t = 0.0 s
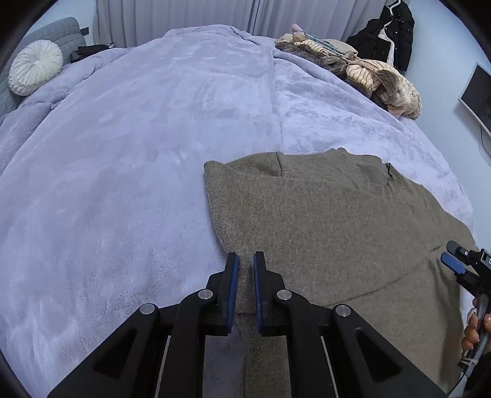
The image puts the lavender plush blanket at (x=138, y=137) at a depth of 8.0 inches.
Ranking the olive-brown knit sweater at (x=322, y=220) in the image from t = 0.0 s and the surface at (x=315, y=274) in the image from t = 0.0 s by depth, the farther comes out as the olive-brown knit sweater at (x=322, y=220) in the image from t = 0.0 s.
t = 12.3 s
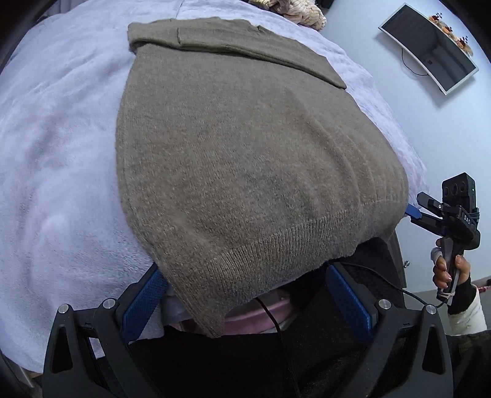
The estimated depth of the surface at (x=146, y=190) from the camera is 4.1 inches.
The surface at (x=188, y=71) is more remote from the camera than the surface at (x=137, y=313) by 3.9 inches.
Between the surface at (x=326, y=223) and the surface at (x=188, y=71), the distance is 8.3 inches.
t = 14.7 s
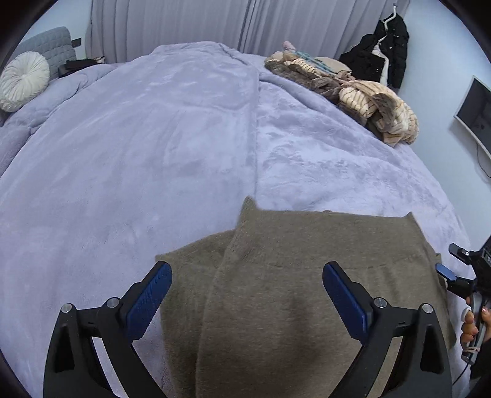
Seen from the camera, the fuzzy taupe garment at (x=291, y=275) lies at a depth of 6.7 inches.
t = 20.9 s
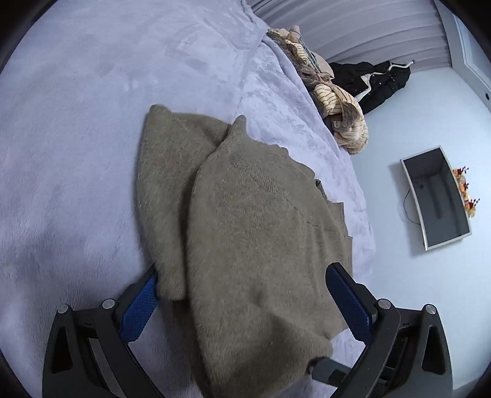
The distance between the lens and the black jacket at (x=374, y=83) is 45.9 inches.
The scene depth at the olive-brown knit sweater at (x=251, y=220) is 6.8 inches.
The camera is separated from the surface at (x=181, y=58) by 6.8 inches.
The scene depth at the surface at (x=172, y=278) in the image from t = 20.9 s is 4.0 inches.
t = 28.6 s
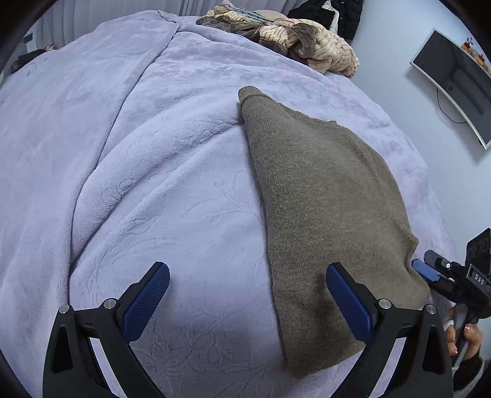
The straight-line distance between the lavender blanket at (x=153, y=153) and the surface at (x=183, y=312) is 5.7 inches.
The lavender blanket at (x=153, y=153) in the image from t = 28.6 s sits 6.4 inches from the camera.
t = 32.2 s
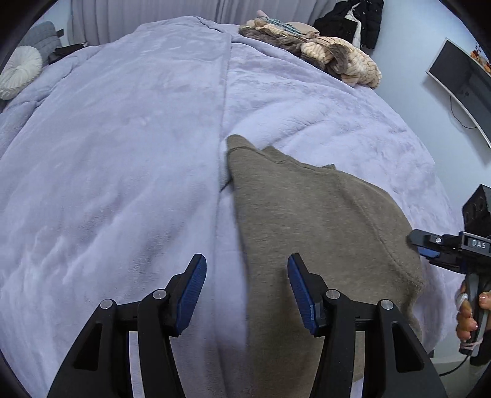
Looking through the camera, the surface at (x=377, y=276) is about 6.3 inches away.
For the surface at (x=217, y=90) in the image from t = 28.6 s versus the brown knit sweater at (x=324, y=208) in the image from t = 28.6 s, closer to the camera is the brown knit sweater at (x=324, y=208) in the image from t = 28.6 s.
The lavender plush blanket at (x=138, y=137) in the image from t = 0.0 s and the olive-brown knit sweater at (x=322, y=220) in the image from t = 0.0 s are 9.6 inches apart.
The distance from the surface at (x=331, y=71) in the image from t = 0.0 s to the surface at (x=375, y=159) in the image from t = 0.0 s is 20.2 inches.
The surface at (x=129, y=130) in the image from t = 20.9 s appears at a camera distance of 4.7 inches.
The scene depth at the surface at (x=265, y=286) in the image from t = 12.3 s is 4.6 inches.
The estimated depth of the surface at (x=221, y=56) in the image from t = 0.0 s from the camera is 17.3 inches.
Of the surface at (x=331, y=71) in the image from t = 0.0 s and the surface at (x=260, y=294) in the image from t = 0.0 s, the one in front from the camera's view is the surface at (x=260, y=294) in the image from t = 0.0 s.
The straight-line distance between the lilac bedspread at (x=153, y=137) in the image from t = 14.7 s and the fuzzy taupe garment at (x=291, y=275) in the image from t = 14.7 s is 10.3 inches.
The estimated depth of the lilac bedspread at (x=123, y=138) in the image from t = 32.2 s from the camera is 8.7 inches.
